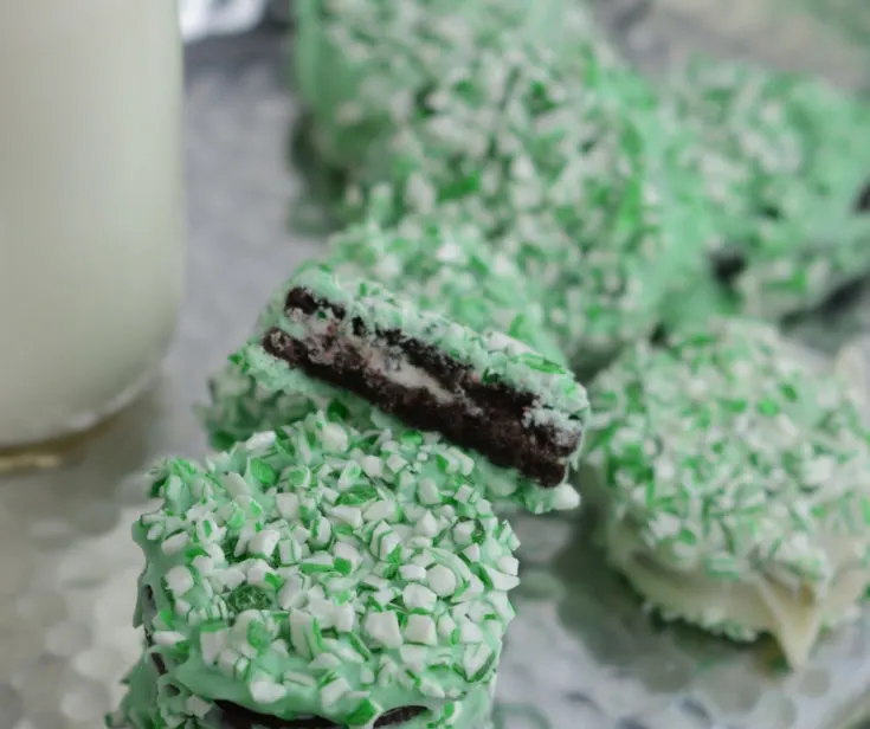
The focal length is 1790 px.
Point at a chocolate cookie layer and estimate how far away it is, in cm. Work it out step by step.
Location: (423, 387)
Endpoints: (274, 328), (565, 458)
Size in the image = √((565 − 274)² + (458 − 328)²) = 319 px
Real size ≈ 4.3 cm
Distance = focal length × real size ÷ size in the image = 1790 × 4.3 ÷ 319 = 24.1 cm
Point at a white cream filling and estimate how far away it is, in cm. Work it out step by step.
Location: (380, 361)
Endpoints: (292, 316), (479, 411)
Size in the image = √((479 − 292)² + (411 − 316)²) = 210 px
Real size ≈ 2.8 cm
Distance = focal length × real size ÷ size in the image = 1790 × 2.8 ÷ 210 = 23.9 cm
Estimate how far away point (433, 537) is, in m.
0.229
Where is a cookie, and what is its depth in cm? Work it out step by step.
Location: (326, 580)
Endpoints: (141, 576), (514, 584)
Size in the image = √((514 − 141)² + (584 − 576)²) = 373 px
Real size ≈ 4.6 cm
Distance = focal length × real size ÷ size in the image = 1790 × 4.6 ÷ 373 = 22.1 cm
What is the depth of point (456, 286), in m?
0.263
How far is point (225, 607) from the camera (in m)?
0.218
